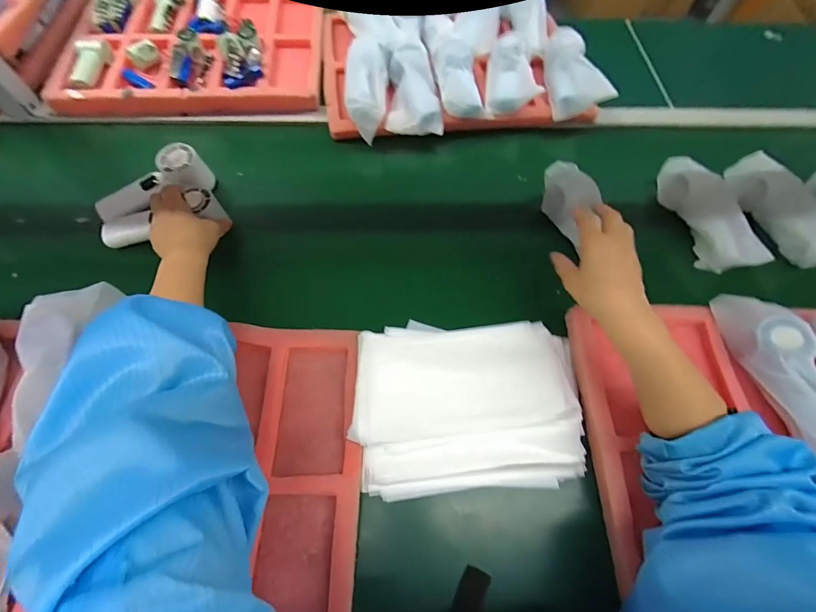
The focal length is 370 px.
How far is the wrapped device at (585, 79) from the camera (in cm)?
65.3
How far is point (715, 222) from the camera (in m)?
0.525
